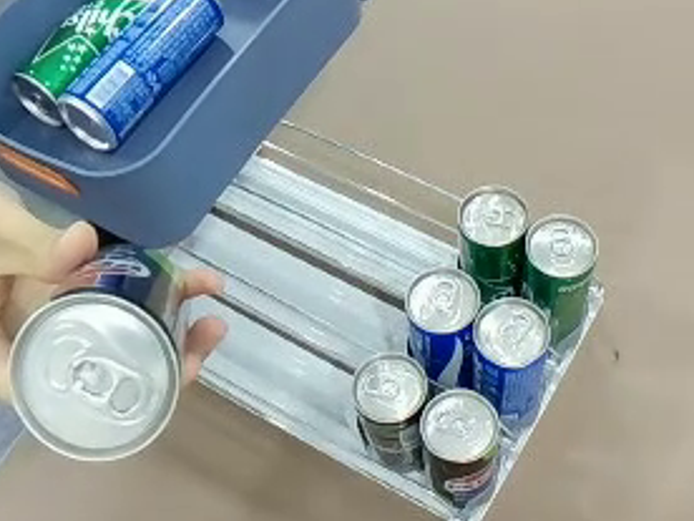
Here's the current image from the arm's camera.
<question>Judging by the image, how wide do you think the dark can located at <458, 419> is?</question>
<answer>0.048 m</answer>
